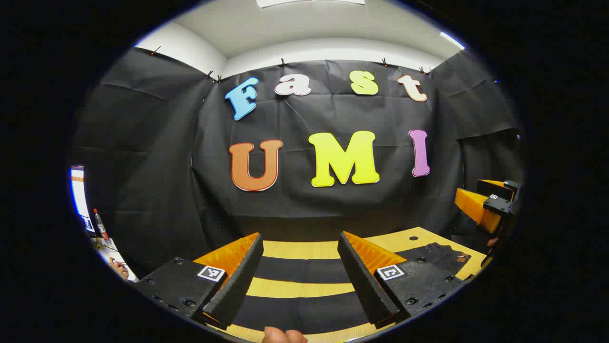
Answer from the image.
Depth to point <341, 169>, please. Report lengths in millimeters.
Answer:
It's 734 millimeters away.
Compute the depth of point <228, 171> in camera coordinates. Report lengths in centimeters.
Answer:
Depth: 81.0 centimeters.
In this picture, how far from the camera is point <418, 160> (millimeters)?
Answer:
About 678 millimeters.
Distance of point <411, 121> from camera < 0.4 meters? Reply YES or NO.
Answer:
NO.
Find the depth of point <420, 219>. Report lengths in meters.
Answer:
I'd estimate 0.703 meters.
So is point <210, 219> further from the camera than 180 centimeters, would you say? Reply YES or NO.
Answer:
NO.
